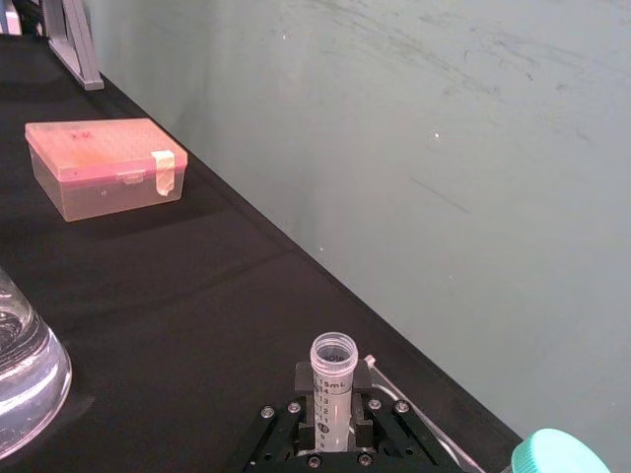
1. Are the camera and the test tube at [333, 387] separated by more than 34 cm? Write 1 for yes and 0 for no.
0
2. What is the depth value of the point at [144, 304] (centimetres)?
Approximately 29.5 cm.
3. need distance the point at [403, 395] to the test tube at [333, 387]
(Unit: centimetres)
Approximately 17.0 cm.
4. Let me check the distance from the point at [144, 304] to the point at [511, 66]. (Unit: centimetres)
Approximately 55.4 cm.
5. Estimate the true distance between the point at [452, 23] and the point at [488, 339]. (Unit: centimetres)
Approximately 51.9 cm.
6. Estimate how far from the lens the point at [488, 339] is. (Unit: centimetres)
Approximately 67.7 cm.
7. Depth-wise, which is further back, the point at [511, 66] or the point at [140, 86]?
The point at [140, 86].
